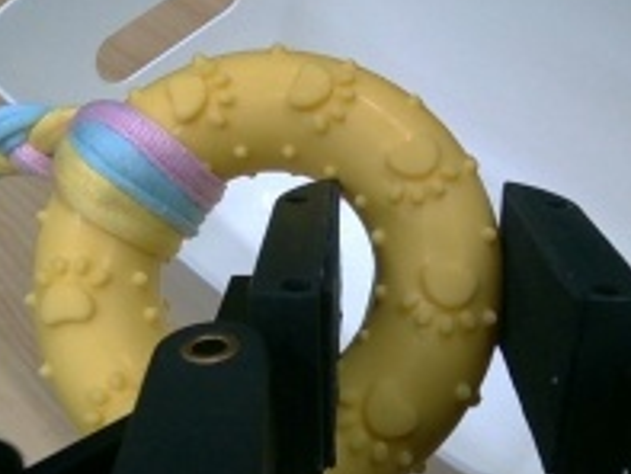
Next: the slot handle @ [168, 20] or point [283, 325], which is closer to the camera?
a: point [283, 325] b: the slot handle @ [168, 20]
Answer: a
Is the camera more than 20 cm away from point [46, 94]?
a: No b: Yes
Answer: b
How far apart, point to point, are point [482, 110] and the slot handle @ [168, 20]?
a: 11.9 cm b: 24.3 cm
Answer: b
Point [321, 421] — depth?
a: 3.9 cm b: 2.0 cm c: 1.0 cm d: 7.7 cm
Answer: d
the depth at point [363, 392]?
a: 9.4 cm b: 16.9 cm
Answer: a
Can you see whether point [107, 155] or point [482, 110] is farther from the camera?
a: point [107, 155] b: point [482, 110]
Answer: b
